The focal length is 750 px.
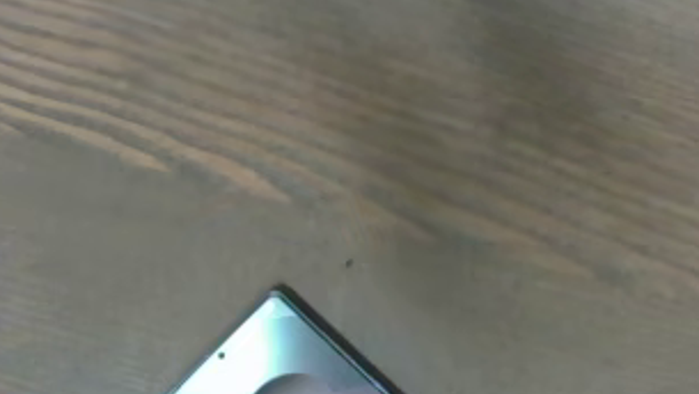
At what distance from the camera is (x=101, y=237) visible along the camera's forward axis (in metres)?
0.384

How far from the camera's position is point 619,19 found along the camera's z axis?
41.9 centimetres

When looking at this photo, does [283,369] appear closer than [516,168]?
Yes

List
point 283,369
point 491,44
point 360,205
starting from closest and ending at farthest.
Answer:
1. point 283,369
2. point 360,205
3. point 491,44

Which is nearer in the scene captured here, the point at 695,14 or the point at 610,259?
the point at 610,259

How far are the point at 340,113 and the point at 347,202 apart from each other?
4.9cm

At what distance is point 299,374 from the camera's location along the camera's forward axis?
35.8cm

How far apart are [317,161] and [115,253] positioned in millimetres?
106

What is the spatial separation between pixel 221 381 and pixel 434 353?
0.101m

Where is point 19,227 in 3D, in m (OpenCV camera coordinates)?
(-0.154, 0.015, 0.386)

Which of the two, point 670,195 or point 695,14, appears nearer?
point 670,195

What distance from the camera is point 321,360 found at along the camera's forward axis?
358 millimetres

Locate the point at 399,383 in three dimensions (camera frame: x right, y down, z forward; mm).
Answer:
(25, 91, 362)

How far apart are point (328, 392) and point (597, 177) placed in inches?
7.10

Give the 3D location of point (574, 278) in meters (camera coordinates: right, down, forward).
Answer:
(0.117, 0.042, 0.376)

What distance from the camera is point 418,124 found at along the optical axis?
1.314ft

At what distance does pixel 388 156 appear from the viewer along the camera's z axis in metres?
0.395

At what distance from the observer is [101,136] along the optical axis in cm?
39.9

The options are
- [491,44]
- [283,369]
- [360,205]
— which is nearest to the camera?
[283,369]

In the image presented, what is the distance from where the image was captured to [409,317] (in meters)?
0.371

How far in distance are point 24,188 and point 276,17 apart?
0.498 ft

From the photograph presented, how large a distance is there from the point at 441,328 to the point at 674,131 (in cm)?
17.4

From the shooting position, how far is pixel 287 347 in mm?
360
